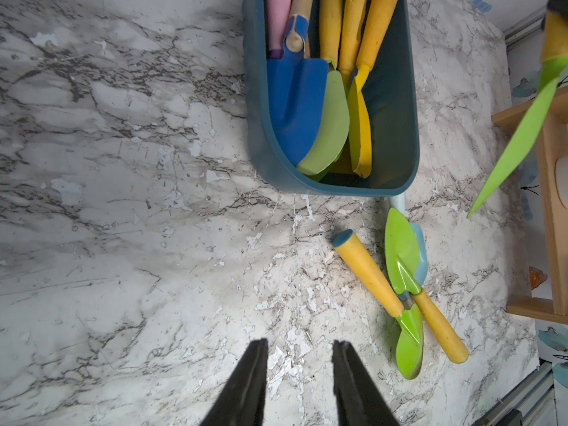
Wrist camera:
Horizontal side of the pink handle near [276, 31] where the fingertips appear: right
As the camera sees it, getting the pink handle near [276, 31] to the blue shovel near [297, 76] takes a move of 18 mm to the right, 38 mm down and 5 mm back.
